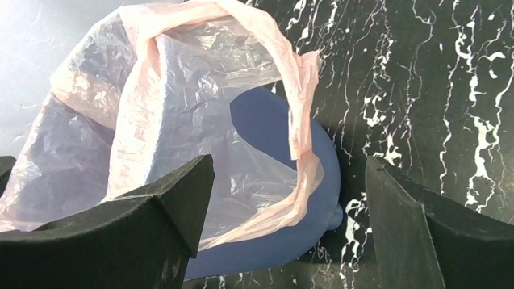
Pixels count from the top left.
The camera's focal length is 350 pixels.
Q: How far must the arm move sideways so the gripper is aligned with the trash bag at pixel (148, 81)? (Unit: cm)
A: left: 9.4 centimeters
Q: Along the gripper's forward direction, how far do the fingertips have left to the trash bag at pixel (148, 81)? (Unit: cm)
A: 8.8 centimeters
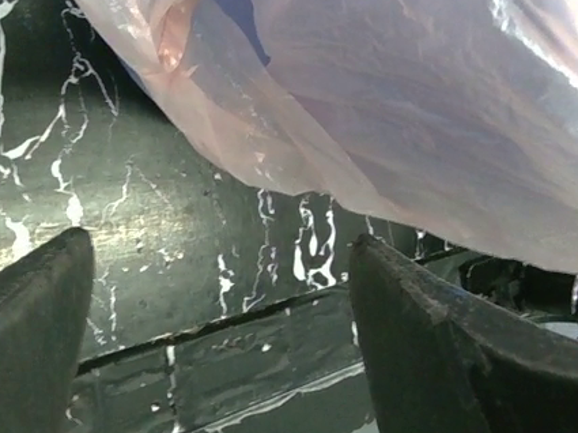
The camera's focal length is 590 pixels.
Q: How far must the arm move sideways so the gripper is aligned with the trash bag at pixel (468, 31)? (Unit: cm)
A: right: 4.4 centimeters
